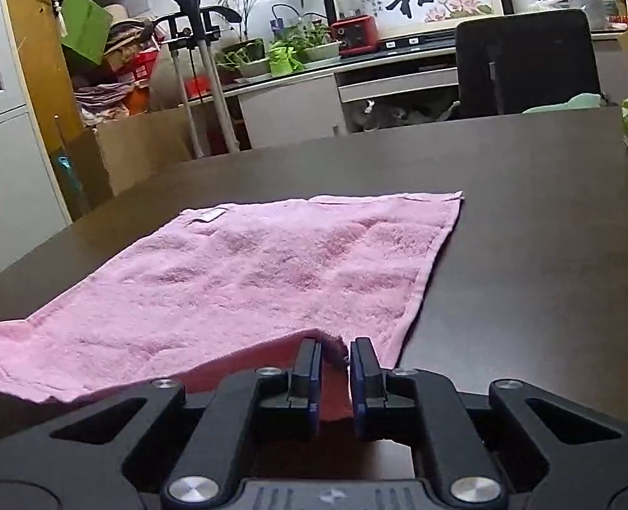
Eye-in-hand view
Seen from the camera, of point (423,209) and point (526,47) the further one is point (526,47).
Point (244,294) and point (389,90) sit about one hundred forty-six centimetres from each other.
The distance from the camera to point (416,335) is twenty-five centimetres.
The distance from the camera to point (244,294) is thirty-three centimetres.
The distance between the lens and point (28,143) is one hundred twenty-four centimetres.
